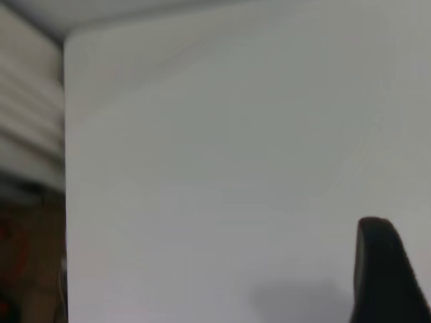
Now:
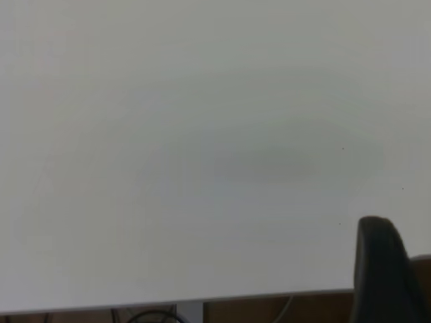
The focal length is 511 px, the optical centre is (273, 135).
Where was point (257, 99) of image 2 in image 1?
[308, 270]
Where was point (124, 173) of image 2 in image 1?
out of view
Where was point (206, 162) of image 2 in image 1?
out of view
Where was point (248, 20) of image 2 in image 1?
[292, 190]
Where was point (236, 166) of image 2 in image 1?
out of view
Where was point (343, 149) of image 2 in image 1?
hidden
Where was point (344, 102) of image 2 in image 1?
hidden
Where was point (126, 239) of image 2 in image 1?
out of view
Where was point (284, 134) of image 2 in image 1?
[335, 303]
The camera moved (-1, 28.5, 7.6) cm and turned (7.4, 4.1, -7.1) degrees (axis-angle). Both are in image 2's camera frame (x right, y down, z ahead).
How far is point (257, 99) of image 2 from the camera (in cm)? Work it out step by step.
In image 1: (308, 270)
Lens distortion: small
With the camera's turn undone = (308, 270) rotated by (-7.4, -4.1, 7.1) degrees = (250, 344)
Shift in y = 344 − 99 = 245 px
Pixels from centre = 344 − 135 = 209 px
Depth = (focal length × move down − pixels from centre × move ahead) / shift = (511 × 28.5 − 209 × 7.6) / 245 = (14563.5 − 1588.4) / 245 = 12975.1 / 245 = 53.0 cm
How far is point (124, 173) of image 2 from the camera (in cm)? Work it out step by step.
In image 1: out of view, so can't triangulate
Depth by eye ≈ 49.4 cm
